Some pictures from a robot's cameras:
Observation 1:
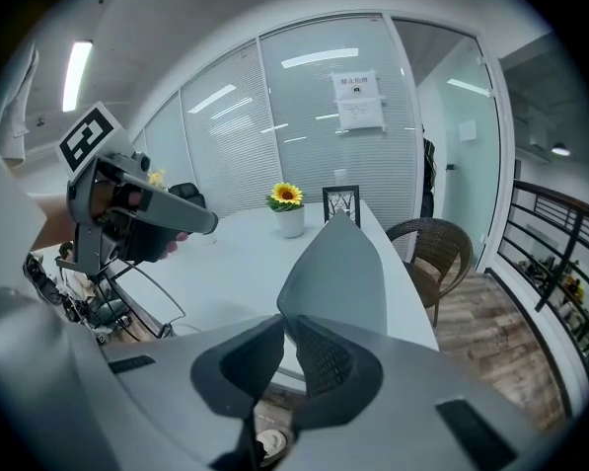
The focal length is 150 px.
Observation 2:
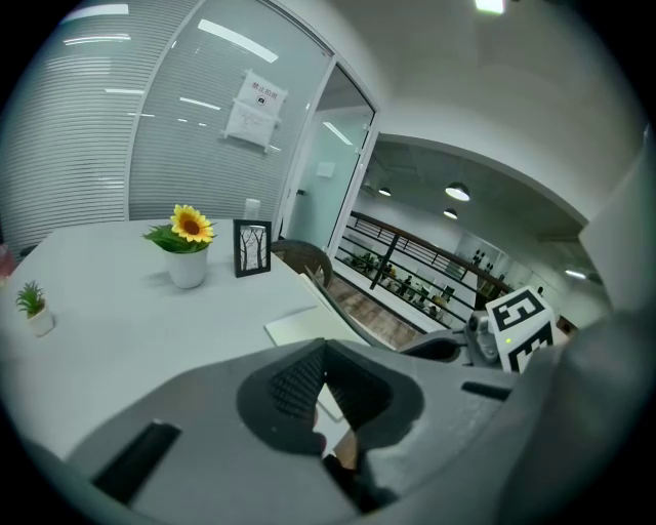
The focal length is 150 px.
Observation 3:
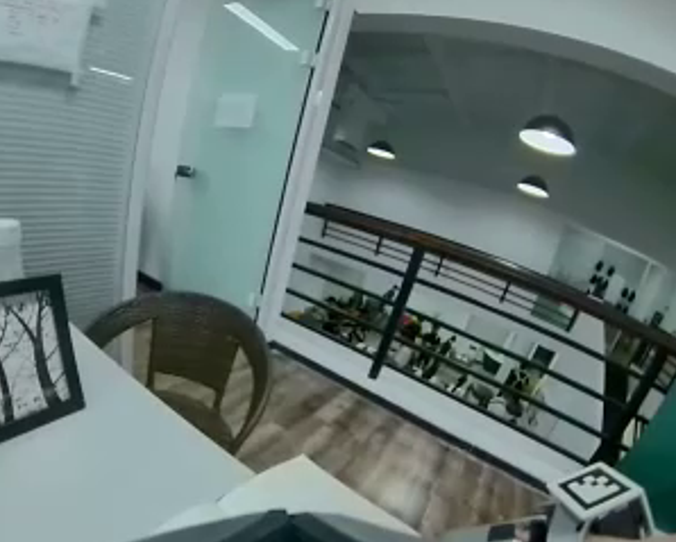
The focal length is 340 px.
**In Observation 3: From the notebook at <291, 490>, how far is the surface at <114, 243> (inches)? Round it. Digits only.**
45

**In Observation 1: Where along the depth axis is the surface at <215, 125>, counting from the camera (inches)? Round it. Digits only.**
47

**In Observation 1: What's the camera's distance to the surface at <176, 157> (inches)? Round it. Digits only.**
58

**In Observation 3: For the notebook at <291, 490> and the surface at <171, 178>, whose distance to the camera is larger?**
surface at <171, 178>

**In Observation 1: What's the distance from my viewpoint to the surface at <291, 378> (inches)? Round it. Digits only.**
5

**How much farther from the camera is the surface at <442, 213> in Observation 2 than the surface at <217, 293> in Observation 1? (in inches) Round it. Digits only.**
159

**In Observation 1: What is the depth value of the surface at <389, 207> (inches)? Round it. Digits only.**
43

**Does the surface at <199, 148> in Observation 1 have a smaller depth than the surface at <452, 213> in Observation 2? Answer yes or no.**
yes

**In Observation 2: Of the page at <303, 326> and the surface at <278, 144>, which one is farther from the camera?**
surface at <278, 144>

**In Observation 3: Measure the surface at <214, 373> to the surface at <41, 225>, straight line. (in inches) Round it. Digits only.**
28

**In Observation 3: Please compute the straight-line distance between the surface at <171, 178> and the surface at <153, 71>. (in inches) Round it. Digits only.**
53

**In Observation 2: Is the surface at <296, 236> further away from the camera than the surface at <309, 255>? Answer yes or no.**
yes

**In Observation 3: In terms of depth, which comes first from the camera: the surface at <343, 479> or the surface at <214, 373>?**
surface at <214, 373>

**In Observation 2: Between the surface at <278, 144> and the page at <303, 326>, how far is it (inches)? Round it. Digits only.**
49

